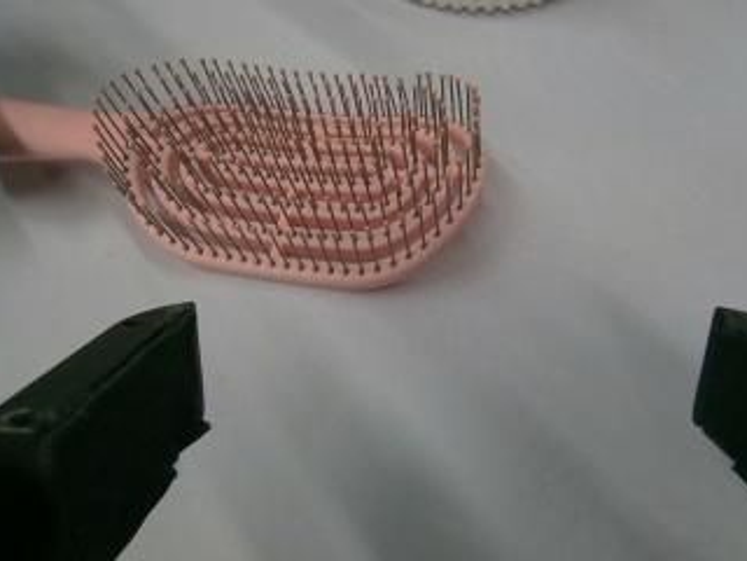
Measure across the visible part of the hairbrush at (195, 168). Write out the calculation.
True size ≈ 16.5 cm
Edge pixels: (2, 156), (482, 187)
Size in the image = √((482 − 2)² + (187 − 156)²) = 481 px
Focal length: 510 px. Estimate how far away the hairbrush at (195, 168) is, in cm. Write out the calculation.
Distance = focal length × true size / size in the image = 510 × 16.5 / 481 = 17.5 cm
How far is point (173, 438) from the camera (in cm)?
7.1
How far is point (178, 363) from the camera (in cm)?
7.1
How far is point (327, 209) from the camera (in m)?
0.156
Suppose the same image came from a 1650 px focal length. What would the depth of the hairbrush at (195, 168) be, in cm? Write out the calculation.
Distance = focal length × true size / size in the image = 1650 × 16.5 / 481 = 56.6 cm
